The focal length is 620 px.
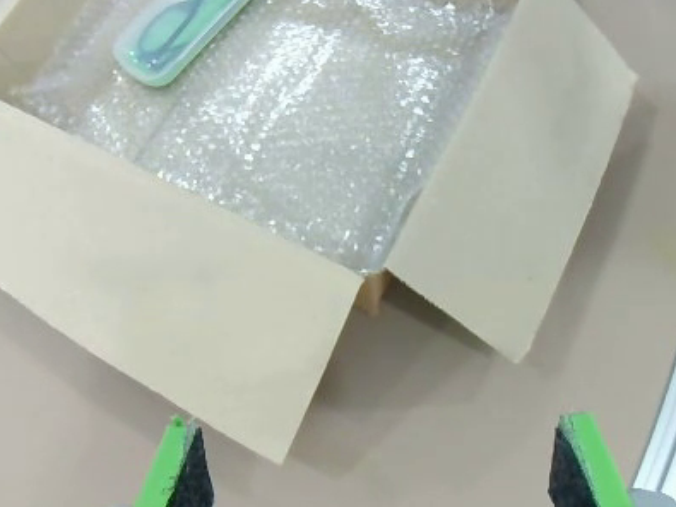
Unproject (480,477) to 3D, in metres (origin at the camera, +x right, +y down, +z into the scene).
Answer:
(0.094, 0.149, 0.388)

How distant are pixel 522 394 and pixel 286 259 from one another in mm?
190

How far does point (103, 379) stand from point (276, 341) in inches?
6.39

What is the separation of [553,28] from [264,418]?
0.31 metres

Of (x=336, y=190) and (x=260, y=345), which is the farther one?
(x=336, y=190)

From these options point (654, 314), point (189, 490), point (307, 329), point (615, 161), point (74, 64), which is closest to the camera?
point (189, 490)

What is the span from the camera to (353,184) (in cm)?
44.1

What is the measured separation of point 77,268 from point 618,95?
0.40 m

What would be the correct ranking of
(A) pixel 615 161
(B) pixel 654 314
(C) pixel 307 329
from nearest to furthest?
(C) pixel 307 329 < (B) pixel 654 314 < (A) pixel 615 161

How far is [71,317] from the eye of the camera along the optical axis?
15.43 inches

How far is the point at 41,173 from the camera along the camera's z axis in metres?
0.38

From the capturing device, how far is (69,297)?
389 millimetres

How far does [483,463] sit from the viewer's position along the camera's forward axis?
0.39 meters

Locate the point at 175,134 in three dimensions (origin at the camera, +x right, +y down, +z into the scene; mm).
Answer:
(-127, -93, 467)

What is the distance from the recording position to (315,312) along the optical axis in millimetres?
337

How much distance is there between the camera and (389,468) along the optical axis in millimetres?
394

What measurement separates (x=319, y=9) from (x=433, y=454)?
358mm

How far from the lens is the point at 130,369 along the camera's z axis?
383 mm

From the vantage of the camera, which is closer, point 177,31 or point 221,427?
point 221,427

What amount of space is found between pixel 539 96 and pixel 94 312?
31.9cm

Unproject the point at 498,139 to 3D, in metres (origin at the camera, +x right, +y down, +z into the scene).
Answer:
(0.095, -0.067, 0.354)

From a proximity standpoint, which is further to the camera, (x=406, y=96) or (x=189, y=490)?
(x=406, y=96)

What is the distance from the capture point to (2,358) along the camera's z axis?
435mm
